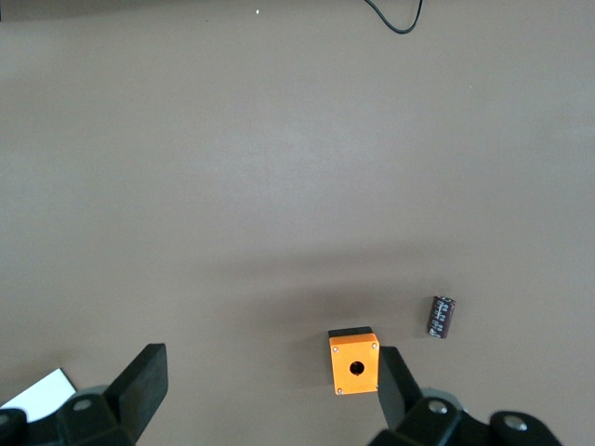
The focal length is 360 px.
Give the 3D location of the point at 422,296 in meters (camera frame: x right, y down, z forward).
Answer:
(0.200, 0.118, 0.585)

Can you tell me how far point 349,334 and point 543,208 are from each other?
372 mm

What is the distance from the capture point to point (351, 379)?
536 millimetres

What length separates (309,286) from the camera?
0.586m

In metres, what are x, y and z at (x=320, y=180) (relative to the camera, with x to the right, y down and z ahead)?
(0.032, -0.069, 0.573)

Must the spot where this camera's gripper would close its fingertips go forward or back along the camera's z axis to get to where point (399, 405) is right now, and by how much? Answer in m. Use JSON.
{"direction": "back", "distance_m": 0.047}

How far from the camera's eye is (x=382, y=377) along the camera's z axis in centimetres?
14.3

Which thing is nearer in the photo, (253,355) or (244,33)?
(244,33)

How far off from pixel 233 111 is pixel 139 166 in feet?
0.574

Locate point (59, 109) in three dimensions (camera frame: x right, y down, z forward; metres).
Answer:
(-0.382, -0.184, 0.568)

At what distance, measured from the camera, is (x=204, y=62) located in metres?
0.560

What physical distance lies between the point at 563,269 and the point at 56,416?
2.266 feet

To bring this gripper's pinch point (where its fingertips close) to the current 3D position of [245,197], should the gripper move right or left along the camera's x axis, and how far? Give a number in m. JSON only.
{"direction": "left", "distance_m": 0.075}

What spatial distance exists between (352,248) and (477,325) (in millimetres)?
243

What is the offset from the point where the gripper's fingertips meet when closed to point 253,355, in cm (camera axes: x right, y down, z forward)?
(-6.6, 15.8, 43.1)

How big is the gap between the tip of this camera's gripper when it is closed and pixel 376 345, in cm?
40.7

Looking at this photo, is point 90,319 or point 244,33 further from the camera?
point 90,319

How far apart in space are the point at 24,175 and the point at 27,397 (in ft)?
1.118

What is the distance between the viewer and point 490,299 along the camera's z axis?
584mm

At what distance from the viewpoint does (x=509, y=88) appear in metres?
0.559

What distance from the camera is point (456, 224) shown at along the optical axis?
1.889 feet

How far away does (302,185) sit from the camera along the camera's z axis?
22.57 inches

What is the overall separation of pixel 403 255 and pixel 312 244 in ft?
0.481

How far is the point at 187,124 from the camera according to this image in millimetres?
568
